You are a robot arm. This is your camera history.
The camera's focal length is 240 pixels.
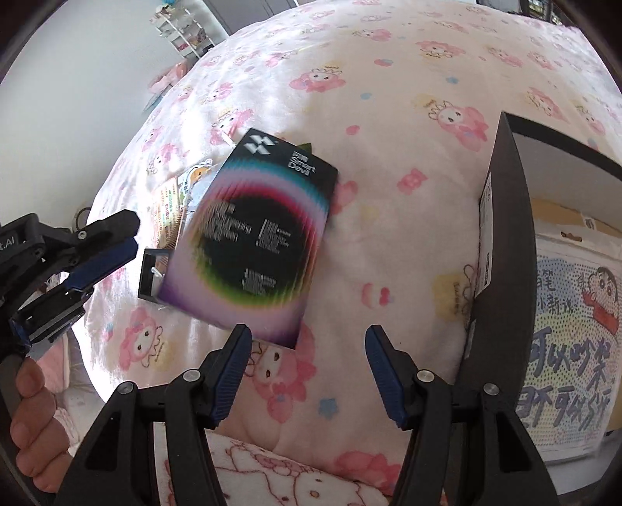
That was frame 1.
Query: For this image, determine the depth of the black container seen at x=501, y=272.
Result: 4.2 in
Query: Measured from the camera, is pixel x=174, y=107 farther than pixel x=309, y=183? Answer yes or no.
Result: Yes
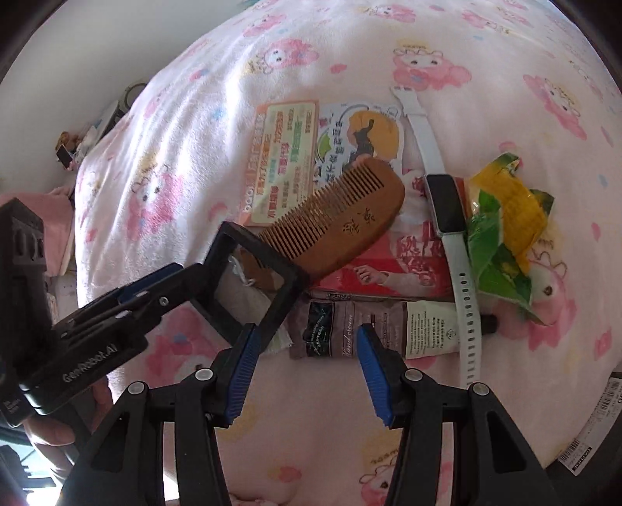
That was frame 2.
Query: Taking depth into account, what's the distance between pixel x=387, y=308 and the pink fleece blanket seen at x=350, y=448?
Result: 4.0 in
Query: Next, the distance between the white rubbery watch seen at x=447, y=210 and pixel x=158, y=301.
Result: 7.1 in
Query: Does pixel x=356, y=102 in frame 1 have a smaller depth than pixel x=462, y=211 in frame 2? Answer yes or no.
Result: No
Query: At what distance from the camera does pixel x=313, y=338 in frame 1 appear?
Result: 7.5 in
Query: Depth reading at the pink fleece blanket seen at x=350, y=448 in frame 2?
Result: 5.0 in
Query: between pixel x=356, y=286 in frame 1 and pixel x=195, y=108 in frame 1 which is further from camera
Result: Pixel x=195, y=108 in frame 1
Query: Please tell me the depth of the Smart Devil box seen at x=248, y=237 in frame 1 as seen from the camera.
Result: 7.1 in
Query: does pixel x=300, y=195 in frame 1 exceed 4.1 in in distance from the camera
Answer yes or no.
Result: Yes
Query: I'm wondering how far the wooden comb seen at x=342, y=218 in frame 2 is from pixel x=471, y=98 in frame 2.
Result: 6.5 in
